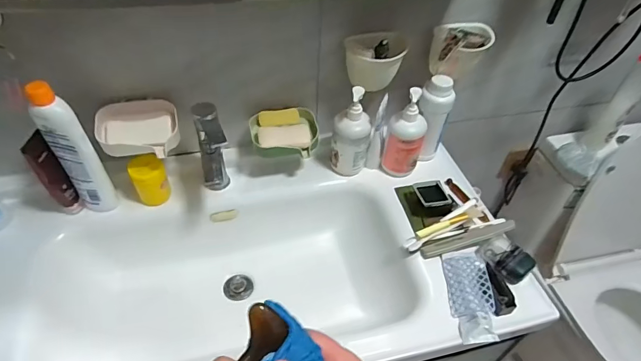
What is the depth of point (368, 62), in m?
0.70
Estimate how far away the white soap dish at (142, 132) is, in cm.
69.1
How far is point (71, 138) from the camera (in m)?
0.64
